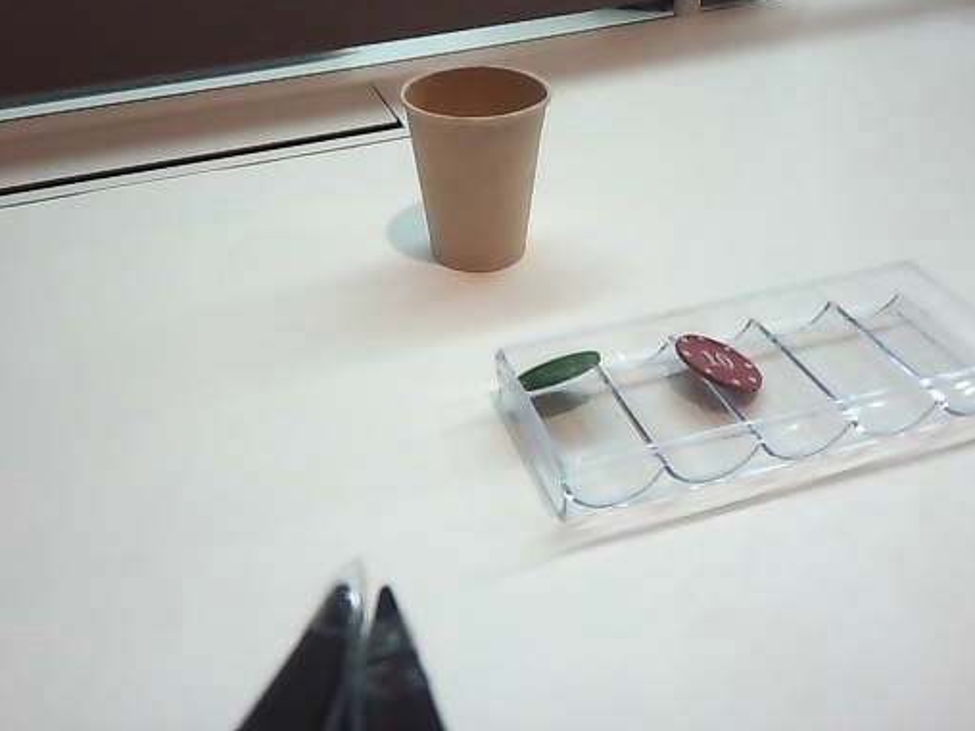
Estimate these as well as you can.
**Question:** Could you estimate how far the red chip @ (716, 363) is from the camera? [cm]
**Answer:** 37.3 centimeters.

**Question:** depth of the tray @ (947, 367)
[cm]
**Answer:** 37.9 centimeters.

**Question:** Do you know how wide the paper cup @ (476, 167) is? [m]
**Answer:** 0.060 meters.

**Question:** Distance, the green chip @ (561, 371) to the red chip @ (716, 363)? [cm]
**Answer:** 7.0 centimeters.

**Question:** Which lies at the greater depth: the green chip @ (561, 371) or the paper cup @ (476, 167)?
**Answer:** The paper cup.

